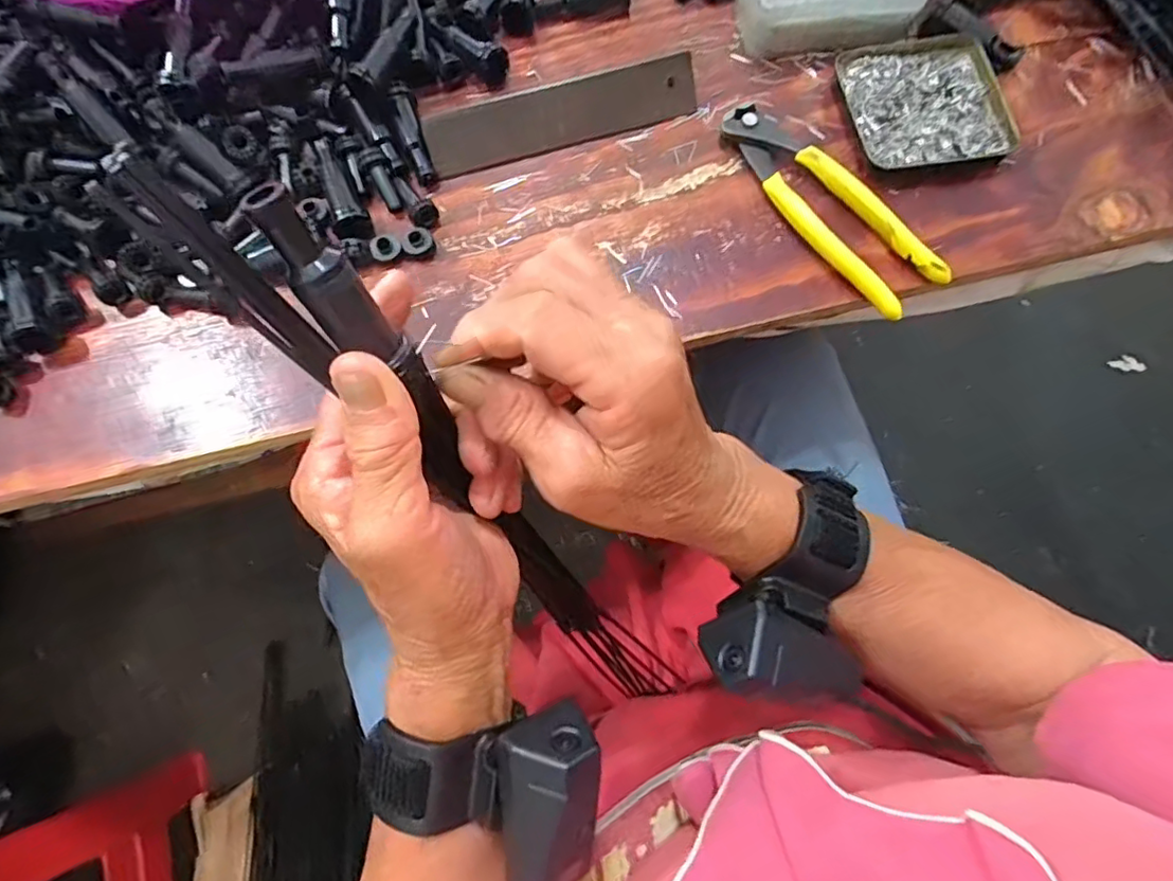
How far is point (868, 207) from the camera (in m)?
0.362
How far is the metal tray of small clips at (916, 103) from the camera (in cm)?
39.3
